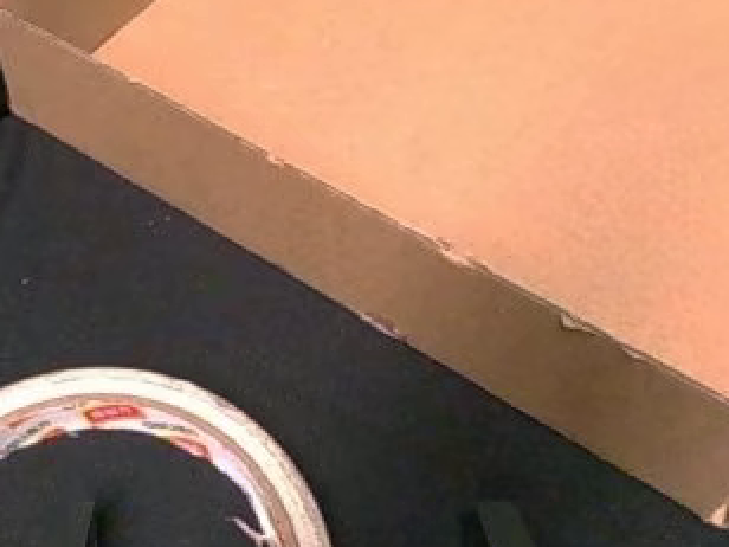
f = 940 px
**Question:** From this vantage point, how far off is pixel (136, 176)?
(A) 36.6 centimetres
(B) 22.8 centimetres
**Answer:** B

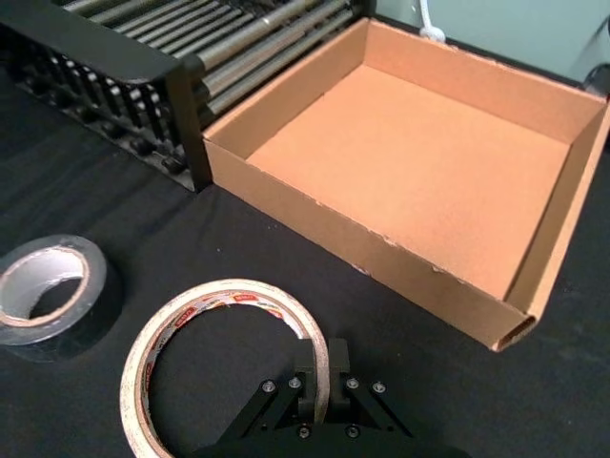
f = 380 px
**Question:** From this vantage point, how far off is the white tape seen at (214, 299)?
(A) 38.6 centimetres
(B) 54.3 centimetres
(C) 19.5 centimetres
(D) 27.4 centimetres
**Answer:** C

